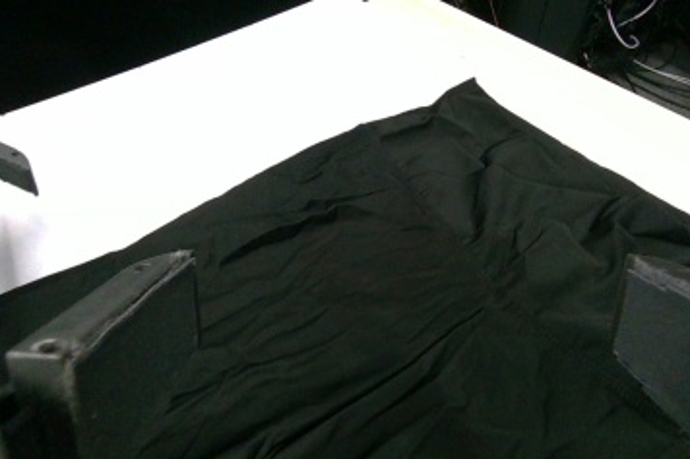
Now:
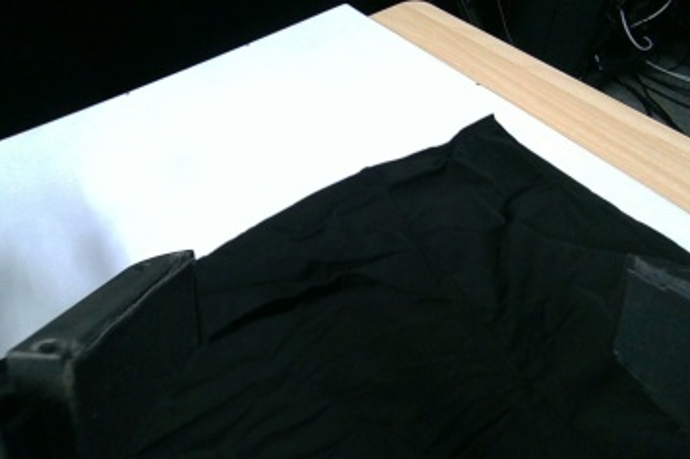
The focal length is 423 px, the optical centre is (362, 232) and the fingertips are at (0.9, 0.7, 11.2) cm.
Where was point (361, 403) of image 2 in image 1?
[355, 307]
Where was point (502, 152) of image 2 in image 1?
[483, 109]
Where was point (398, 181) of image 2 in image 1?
[389, 133]
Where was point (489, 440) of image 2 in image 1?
[464, 332]
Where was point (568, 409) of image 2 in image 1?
[534, 308]
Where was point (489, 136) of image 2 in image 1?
[470, 96]
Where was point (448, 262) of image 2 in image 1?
[433, 198]
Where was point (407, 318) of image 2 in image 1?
[396, 242]
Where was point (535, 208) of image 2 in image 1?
[511, 155]
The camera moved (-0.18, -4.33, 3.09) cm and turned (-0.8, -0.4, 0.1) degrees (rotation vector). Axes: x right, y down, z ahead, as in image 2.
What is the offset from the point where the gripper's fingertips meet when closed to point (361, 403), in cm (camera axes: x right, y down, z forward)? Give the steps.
In image 1: (355, 307)
Lens distortion: small
Without the rotation = (355, 307) rotated by (0.8, 0.4, -0.1) degrees = (358, 301)
Parallax in y = 301 − 403 = -102 px
Pixels from centre = 301 − 232 = 69 px
Depth = (focal length × move down − pixels from centre × move ahead) ÷ parallax = (423 × (-4.33) − 69 × 3.09) ÷ (-102) = (-1831.59 − 213.21) ÷ (-102) = -2044.8 ÷ (-102) = 20.0 cm
Right of the camera = (x − centre x) × depth ÷ focal length = (361 − 362) × 20.0 ÷ 423 = 0.0 cm
Down from the camera = (y − centre y) × depth ÷ focal length = (403 − 232) × 20.0 ÷ 423 = 8.1 cm
Offset = (right, down, depth) − fingertips = (0.0, 8.1, 20.0) − (0.9, 0.7, 11.2) = (-0.9, 7.4, 8.8) cm
Between the fingers? no
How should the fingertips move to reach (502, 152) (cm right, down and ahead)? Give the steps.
In image 1: (483, 109)
Lens distortion: small
Without the rotation = (483, 109) rotated by (0.8, 0.4, -0.1) degrees = (486, 102)
Parallax in y = 102 − 152 = -50 px
Pixels from centre = 102 − 232 = -130 px
Depth = (focal length × move down − pixels from centre × move ahead) ÷ parallax = (423 × (-4.33) − (-130) × 3.09) ÷ (-50) = (-1831.59 − (-401.7)) ÷ (-50) = -1429.89 ÷ (-50) = 28.6 cm
Right of the camera ≈ 9.6 cm
Down from the camera ≈ -5.5 cm
Offset = (right, down, depth) − fingertips = (9.6, -5.5, 28.6) − (0.9, 0.7, 11.2) = (8.7, -6.2, 17.4) cm
Between the fingers? no
